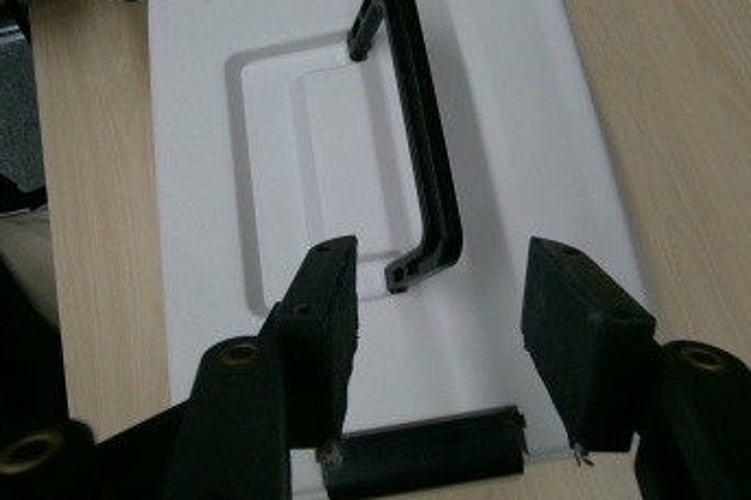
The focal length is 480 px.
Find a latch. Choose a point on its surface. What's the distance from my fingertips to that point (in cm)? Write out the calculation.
Where the fingertips would meet: pixel (432, 265), depth ≈ 11.2 cm
Latch: pixel (424, 455), depth ≈ 16.0 cm
Forward = object depth − fingertip depth = 16.0 − 11.2 = 4.8 cm
Right of the fingertips ≈ 0.1 cm
Down from the fingertips ≈ 6.7 cm
Distance = √(forward² + right² + down²) = √(4.8² + 0.1² + 6.7²) = 8.2 cm
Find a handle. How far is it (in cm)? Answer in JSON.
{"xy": [424, 232], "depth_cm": 14.6}
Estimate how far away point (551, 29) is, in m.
0.187
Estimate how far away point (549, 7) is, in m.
0.189
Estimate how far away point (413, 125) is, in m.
0.149
